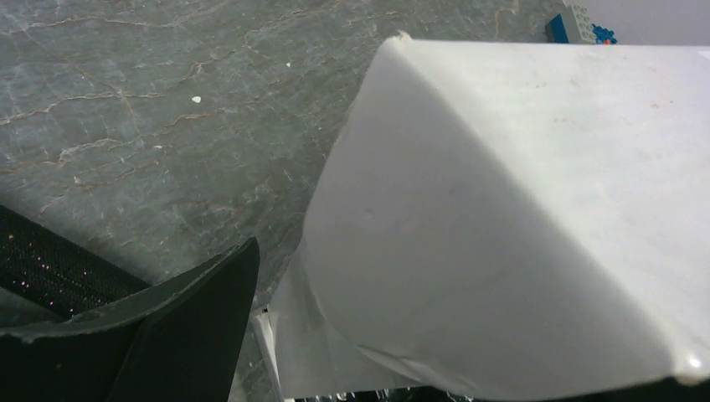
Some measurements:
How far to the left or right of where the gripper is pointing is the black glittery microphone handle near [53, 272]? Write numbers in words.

left by eighteen centimetres

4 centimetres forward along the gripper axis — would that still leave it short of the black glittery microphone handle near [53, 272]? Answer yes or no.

no

